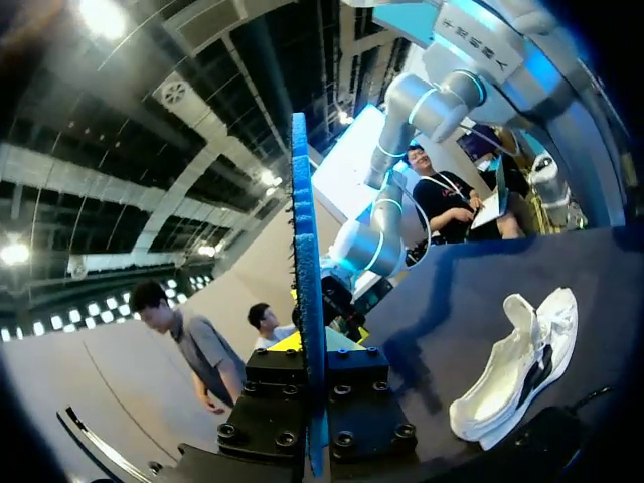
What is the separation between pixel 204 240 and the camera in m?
5.889

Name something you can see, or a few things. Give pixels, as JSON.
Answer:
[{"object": "insole", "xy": [301, 303]}]

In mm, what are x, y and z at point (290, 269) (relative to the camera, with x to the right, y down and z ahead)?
(-370, 285, 2613)

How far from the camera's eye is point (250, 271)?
2717mm

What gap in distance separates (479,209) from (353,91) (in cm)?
569.6

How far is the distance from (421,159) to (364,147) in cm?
55.1

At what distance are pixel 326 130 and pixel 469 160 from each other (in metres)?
4.794

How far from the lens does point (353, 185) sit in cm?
200.7

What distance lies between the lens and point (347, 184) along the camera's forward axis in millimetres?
2035

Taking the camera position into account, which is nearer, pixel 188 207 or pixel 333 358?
pixel 333 358

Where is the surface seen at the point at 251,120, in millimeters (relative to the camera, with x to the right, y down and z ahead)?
(-1492, -2721, 3847)

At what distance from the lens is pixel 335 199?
86.35 inches

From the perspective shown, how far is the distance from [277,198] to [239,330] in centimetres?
463.7

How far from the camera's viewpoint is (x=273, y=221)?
2.563 metres

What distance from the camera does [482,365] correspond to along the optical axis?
274 mm

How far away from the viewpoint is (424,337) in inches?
20.62

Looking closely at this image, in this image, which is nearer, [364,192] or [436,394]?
[436,394]

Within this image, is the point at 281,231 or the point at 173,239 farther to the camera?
the point at 173,239
